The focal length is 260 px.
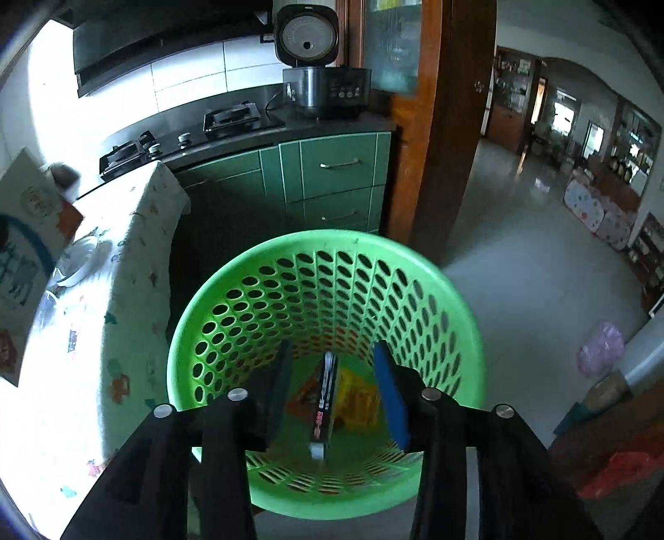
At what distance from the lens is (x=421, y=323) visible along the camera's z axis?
0.273 metres

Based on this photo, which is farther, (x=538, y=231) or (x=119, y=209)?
(x=538, y=231)

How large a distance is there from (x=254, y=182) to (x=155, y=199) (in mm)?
342

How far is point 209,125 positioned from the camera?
2.259 feet

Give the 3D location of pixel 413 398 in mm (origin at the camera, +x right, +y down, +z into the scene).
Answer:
(27, 38, 75)

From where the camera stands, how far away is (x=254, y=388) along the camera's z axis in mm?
83

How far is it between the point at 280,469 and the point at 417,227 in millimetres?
959

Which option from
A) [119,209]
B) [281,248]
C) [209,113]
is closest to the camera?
[281,248]

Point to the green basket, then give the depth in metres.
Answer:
(465, 316), 0.206 metres

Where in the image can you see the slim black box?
(323,403)

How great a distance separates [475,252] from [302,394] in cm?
148.3

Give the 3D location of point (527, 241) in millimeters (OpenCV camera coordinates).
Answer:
(1547, -329, 1563)

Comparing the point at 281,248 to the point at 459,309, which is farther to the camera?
the point at 281,248

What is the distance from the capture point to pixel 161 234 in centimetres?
41.8

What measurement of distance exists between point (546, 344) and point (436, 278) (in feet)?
4.349

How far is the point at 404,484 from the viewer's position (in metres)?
0.121

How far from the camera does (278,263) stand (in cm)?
28.6

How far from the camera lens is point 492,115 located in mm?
3324

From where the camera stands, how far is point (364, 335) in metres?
0.369
